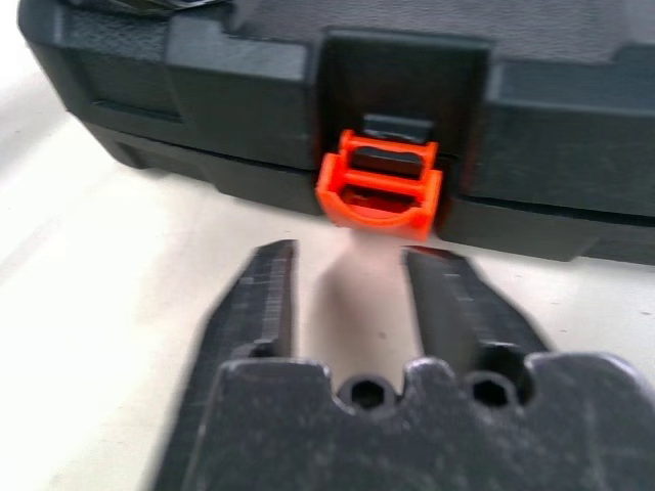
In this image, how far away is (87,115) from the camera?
126 millimetres

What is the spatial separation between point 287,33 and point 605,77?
66 mm

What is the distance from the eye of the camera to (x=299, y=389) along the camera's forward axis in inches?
2.19

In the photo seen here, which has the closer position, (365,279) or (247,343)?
(247,343)

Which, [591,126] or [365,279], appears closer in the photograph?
[591,126]

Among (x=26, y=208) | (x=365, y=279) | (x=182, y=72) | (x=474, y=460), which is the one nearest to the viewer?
(x=474, y=460)

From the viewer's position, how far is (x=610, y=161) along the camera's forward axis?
0.084 meters

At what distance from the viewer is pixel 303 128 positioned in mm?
99

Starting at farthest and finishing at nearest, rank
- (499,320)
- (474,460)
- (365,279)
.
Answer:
(365,279)
(499,320)
(474,460)

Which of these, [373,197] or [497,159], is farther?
[373,197]

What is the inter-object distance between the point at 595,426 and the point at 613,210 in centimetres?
6.5

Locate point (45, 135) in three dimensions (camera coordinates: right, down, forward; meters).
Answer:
(-0.125, -0.049, 0.180)

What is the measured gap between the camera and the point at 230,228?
143 millimetres

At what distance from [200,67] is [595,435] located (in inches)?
3.94

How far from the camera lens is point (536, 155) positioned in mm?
87

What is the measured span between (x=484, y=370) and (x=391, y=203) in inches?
2.12

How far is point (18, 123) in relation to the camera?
18.7cm

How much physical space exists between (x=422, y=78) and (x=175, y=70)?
58 millimetres

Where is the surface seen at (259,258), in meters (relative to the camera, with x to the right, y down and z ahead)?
(-0.015, 0.003, 0.095)

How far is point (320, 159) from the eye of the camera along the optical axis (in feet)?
0.358

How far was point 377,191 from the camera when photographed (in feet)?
0.354

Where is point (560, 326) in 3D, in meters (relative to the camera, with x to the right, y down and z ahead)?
(0.066, 0.023, 0.112)

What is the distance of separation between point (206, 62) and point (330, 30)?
0.030 m
